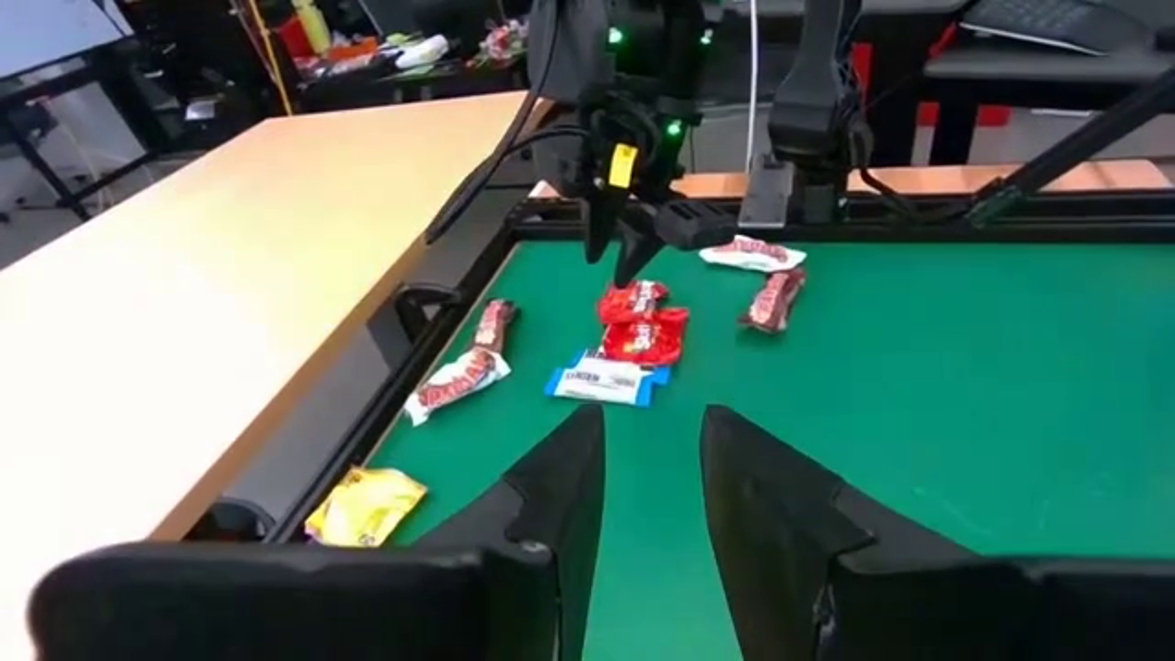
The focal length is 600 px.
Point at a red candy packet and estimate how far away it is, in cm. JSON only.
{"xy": [643, 340], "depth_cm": 54.5}
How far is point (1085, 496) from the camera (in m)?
0.367
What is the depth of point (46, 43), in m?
3.201
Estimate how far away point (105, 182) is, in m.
3.451
